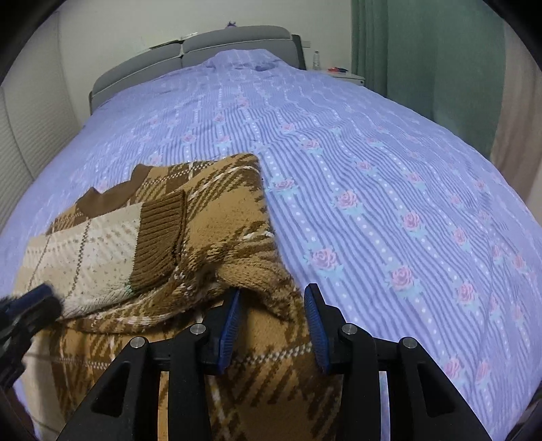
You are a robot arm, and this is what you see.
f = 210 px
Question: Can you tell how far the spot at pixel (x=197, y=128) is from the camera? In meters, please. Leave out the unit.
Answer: 0.306

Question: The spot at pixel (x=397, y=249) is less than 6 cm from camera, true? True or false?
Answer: False

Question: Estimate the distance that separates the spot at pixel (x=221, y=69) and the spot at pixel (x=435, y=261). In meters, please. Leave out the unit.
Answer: 1.235

